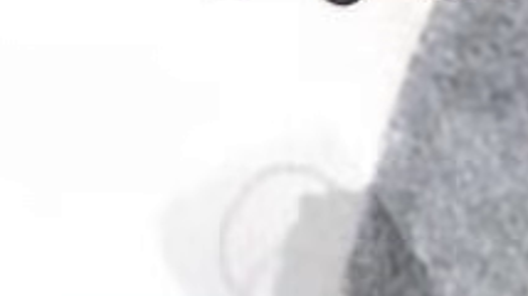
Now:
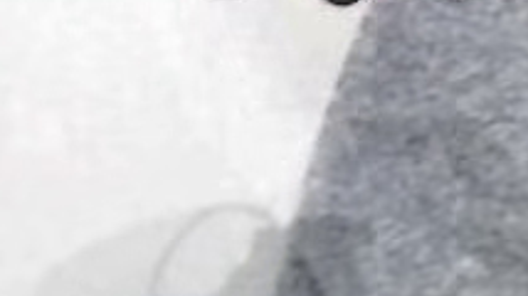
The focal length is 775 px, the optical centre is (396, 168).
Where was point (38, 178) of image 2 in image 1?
[132, 125]
